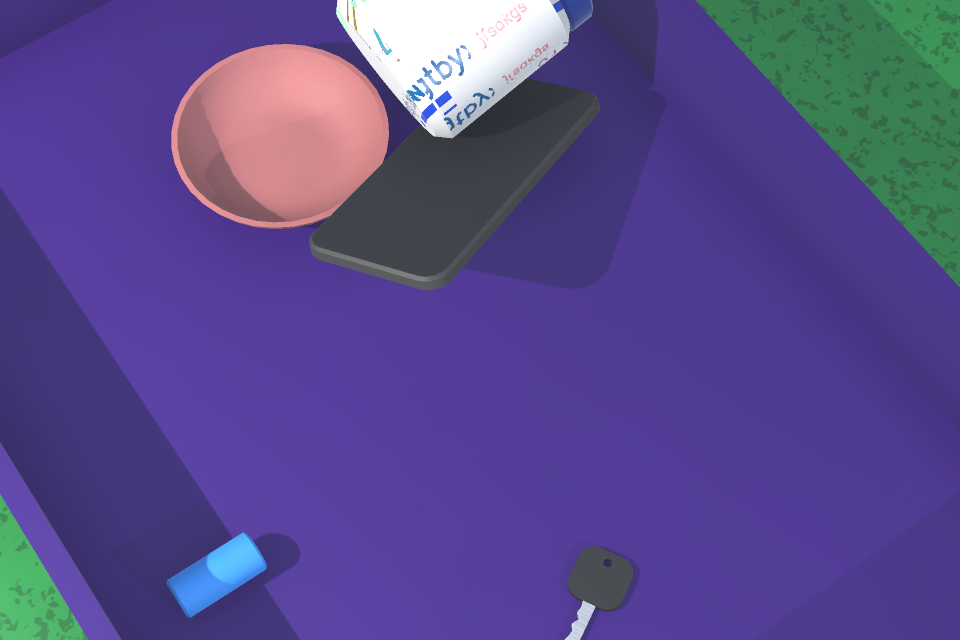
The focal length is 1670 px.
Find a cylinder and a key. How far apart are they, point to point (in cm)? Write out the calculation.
Cylinder: at (216, 574), depth ≈ 74.2 cm
Key: at (597, 585), depth ≈ 75.9 cm
Difference in the image plane ≈ 17.0 cm
Depth difference = 75.9 - 74.2 = 1.7 cm
Distance = sqrt(difference in the image plane^2 + depth difference^2) = sqrt(17.0^2 + 1.7^2) = 17.1 cm
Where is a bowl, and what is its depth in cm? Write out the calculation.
Location: (279, 135)
Edge pixels: (206, 205), (347, 62)
Apparent size = sqrt((347 - 206)^2 + (205 - 62)^2) = 201 px
Actual size ≈ 10.6 cm
Depth = focal length * actual size / apparent size = 1670 * 10.6 / 201 = 88.1 cm
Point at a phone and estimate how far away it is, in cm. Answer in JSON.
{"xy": [453, 188], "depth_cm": 80.2}
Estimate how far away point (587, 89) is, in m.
0.88
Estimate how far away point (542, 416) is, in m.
0.80
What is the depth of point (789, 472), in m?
0.79
